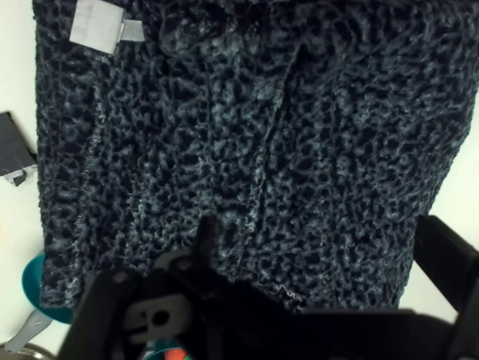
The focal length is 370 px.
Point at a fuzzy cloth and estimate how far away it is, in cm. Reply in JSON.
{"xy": [276, 119], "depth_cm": 26.5}
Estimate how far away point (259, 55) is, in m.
0.226
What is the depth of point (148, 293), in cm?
11.1
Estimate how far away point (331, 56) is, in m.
0.196
